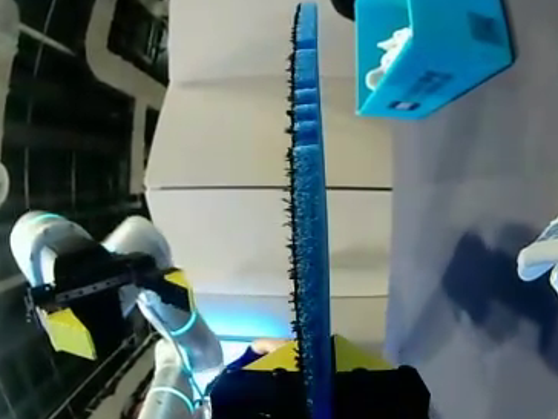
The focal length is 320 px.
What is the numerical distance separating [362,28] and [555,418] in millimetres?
796

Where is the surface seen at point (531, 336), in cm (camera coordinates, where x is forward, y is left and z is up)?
(25.8, -27.6, -14.3)

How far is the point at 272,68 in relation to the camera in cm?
183.0

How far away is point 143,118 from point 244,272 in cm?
442.4

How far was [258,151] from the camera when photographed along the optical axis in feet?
5.575

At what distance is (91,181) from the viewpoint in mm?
4319

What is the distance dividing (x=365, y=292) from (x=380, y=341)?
36.0 centimetres

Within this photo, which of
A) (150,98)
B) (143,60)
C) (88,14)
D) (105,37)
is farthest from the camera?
(150,98)

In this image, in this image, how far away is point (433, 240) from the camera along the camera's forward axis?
58.2 centimetres

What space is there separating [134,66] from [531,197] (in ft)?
18.884

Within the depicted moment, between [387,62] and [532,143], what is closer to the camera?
[532,143]

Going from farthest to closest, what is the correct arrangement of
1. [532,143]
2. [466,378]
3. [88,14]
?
[88,14] → [466,378] → [532,143]

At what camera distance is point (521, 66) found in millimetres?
274

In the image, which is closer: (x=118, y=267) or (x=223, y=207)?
(x=118, y=267)

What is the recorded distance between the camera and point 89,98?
399.2 centimetres

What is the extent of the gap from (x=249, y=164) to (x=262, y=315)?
0.988 meters

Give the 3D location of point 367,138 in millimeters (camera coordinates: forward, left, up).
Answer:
(1665, -468, 383)

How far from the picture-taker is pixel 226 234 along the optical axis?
1.821 meters

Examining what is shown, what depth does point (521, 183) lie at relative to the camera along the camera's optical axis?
0.299 metres

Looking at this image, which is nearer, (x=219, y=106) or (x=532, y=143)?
(x=532, y=143)

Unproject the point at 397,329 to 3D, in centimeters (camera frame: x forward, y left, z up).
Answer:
(78.0, -31.2, -32.2)

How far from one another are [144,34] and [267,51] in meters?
4.306

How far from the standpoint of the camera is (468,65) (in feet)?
1.087
